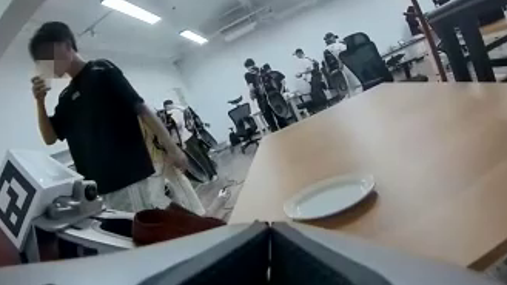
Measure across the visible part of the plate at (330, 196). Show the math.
Real size: about 16.2 cm
Opposite edges: (285, 216), (374, 181)
Apparent size = sqrt((374 - 285)^2 + (216 - 181)^2) = 96 px
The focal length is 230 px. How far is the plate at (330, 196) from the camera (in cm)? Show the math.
Depth = focal length * real size / apparent size = 230 * 16.2 / 96 = 38.8 cm
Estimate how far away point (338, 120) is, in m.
0.90
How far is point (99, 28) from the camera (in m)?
3.14
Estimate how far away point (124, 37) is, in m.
3.78
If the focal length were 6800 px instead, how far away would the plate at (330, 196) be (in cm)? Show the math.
Depth = focal length * real size / apparent size = 6800 * 16.2 / 96 = 1147.5 cm
